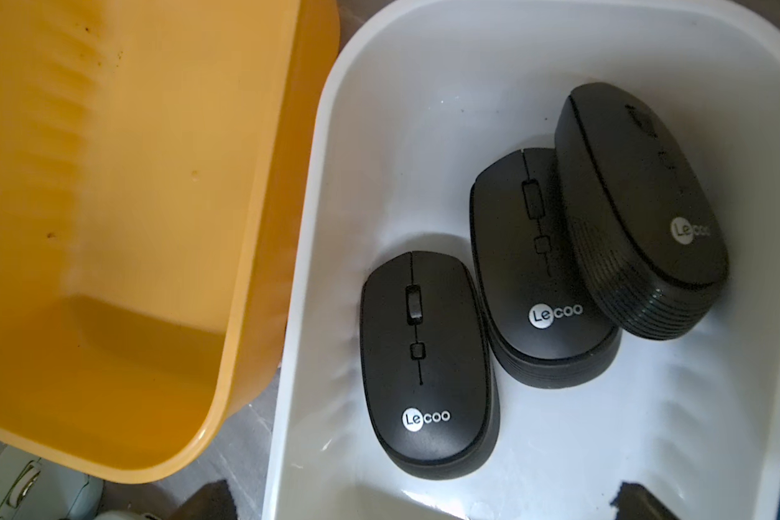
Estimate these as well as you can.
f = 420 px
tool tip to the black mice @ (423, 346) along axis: 85 millimetres
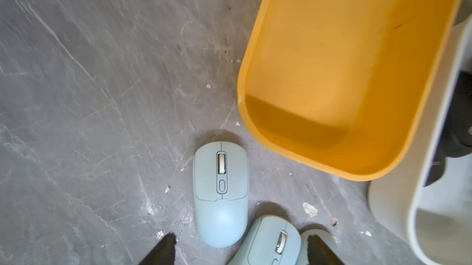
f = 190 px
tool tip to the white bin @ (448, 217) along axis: 116 millimetres
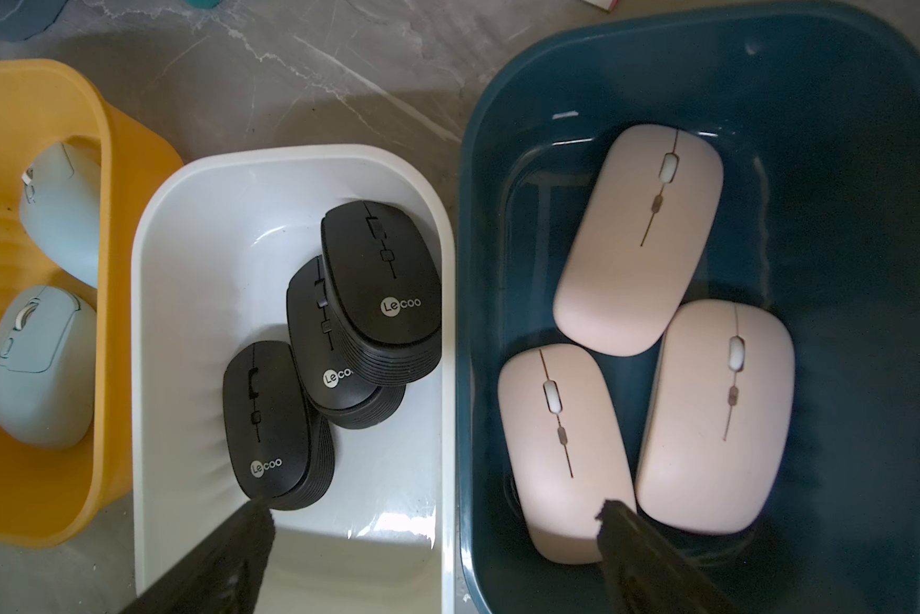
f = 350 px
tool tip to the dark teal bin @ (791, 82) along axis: 110 millimetres
